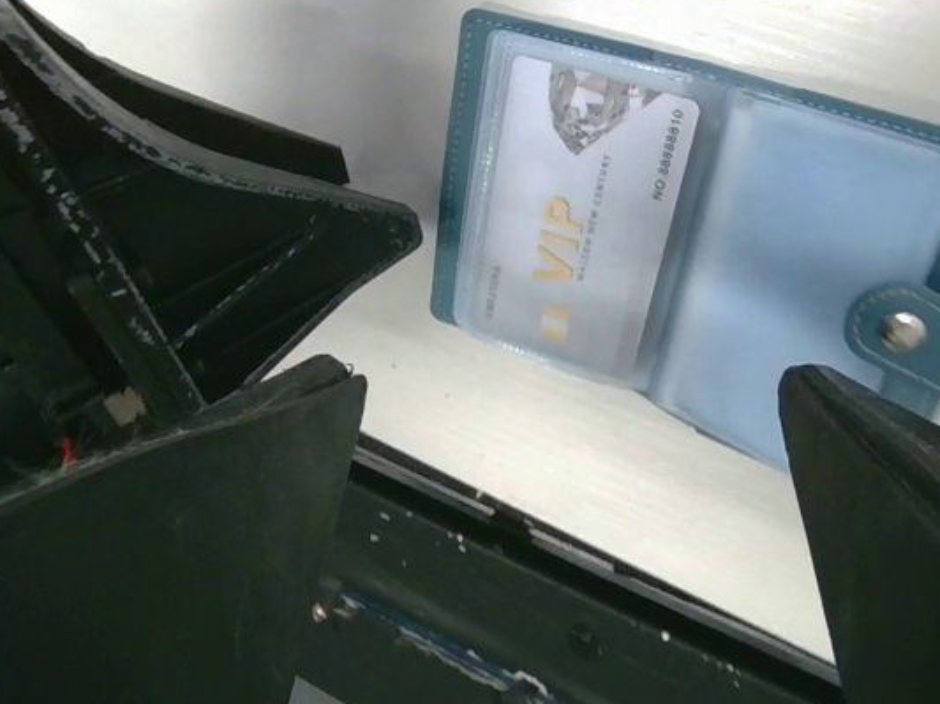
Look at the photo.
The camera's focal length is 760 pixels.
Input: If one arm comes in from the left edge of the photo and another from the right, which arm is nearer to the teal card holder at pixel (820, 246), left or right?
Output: right
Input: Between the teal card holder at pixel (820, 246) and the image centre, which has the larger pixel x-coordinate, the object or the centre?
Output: the object
